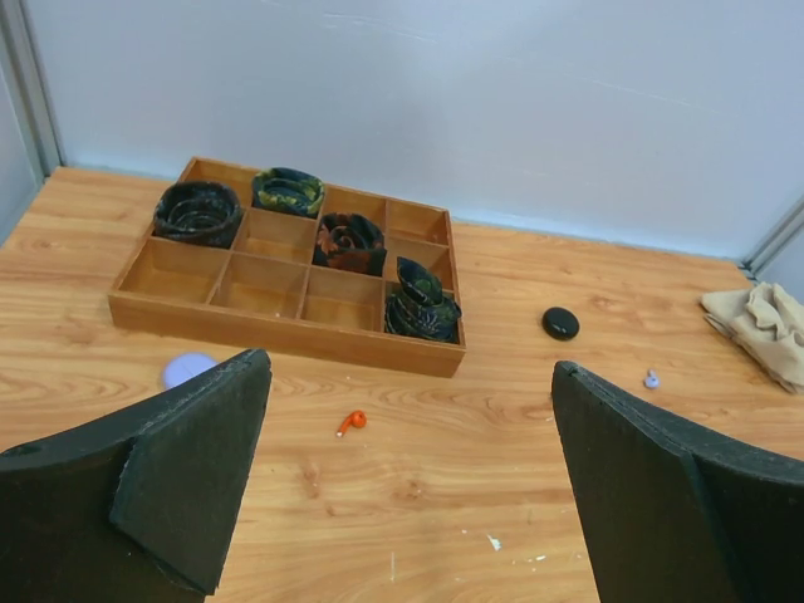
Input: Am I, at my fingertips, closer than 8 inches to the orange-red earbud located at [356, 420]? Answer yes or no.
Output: no
